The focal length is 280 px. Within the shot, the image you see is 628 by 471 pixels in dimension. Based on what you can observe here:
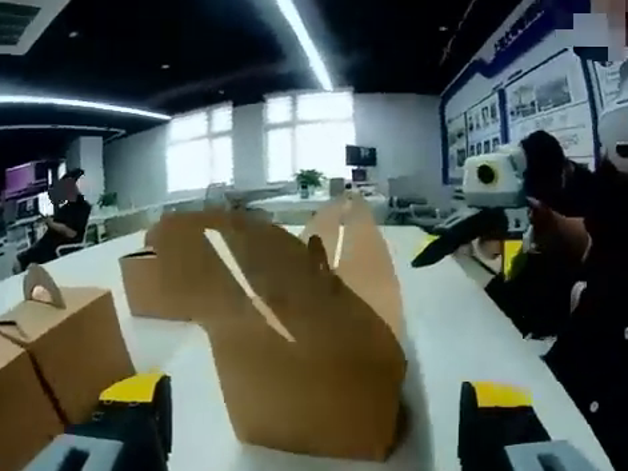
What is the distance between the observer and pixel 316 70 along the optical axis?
3401 mm

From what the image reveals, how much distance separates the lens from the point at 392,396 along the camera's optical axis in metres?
0.111

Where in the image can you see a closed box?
[22,374]

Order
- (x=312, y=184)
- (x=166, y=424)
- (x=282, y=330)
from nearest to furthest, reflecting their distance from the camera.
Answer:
(x=166, y=424), (x=282, y=330), (x=312, y=184)

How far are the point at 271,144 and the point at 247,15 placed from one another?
2597 millimetres

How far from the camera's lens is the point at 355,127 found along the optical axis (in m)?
4.446

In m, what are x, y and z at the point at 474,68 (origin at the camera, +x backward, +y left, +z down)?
(-2.363, -1.774, -1.887)

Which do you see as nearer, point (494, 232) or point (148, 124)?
point (494, 232)

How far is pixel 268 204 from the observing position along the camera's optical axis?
2.431m

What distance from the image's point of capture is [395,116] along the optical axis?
4302 millimetres

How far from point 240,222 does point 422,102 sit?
501.8 cm

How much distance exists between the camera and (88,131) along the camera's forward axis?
406.2cm

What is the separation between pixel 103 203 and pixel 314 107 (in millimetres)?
3845

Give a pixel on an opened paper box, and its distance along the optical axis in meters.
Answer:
[308,339], 0.111 meters

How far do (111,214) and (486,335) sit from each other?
426.4 cm

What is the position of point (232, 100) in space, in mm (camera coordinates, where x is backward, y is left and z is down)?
(-4631, 1480, -2505)

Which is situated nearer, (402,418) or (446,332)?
(402,418)

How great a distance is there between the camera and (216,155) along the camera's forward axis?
4.816 metres

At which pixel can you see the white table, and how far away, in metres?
(448, 326), 0.274 metres

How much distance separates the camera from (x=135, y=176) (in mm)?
4968
